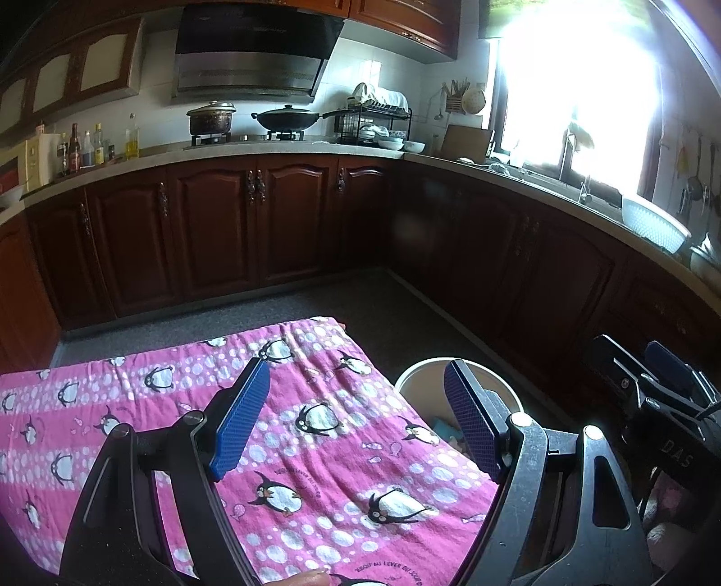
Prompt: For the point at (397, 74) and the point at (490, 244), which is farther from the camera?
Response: The point at (397, 74) is farther.

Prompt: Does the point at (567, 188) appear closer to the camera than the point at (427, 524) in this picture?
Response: No.

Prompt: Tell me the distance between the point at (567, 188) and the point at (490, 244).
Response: Best guess: 0.65 m.

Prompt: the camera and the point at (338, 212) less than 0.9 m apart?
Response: No.

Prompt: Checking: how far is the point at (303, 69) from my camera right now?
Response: Around 1.23 m.

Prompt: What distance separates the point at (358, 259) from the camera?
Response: Somewhere near 1.63 m.

